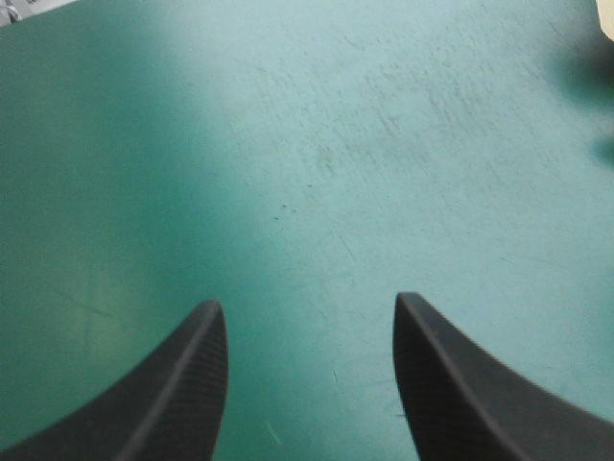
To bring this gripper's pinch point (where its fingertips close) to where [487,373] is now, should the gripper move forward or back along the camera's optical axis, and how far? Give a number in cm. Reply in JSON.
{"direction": "back", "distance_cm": 4.0}

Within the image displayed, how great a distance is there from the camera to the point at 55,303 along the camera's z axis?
389 millimetres

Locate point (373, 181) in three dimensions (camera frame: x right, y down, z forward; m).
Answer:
(0.061, -0.022, 0.413)

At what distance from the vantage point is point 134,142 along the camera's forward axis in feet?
1.55

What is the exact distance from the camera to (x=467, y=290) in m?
0.35

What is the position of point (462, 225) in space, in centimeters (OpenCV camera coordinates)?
(12.8, 1.5, 38.2)

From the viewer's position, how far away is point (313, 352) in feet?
1.13

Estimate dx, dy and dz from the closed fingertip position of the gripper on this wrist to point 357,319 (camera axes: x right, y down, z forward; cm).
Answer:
(3.8, 5.2, 23.2)

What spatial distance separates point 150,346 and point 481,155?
0.31 m

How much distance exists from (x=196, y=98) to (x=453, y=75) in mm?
259

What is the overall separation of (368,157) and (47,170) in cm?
31.1

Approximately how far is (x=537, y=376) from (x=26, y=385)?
363mm

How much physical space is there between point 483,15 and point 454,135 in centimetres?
16.6

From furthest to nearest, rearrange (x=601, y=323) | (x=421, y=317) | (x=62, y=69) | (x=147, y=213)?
(x=62, y=69) → (x=147, y=213) → (x=601, y=323) → (x=421, y=317)

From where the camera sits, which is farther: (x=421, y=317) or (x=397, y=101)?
(x=397, y=101)

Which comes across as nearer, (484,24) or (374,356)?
(374,356)

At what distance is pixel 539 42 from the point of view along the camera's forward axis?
47.6cm

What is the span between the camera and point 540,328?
334mm

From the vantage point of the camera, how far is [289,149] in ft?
1.46

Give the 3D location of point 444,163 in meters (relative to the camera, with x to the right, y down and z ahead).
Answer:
(0.123, -0.038, 0.415)

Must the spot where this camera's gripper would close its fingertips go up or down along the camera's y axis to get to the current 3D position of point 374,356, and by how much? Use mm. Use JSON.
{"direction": "down", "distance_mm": 75}

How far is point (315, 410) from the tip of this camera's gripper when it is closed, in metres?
0.23

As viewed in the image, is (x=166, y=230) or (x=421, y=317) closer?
(x=421, y=317)

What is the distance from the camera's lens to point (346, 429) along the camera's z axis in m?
0.32

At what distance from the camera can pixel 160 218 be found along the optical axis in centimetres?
42.1

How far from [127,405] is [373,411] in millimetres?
277

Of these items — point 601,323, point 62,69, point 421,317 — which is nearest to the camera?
point 421,317
